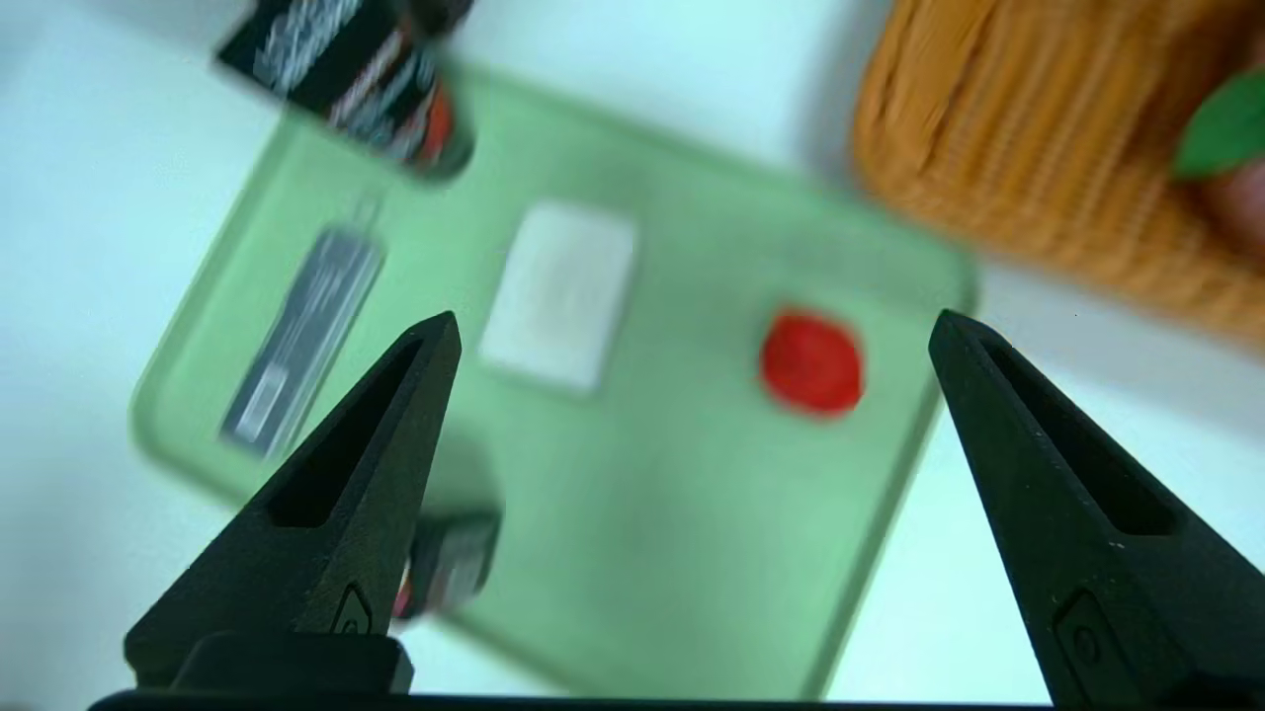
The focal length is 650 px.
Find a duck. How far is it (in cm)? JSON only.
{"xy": [810, 362], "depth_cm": 27.9}
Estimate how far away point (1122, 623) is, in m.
0.074
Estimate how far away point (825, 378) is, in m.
0.280
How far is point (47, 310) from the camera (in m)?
0.366
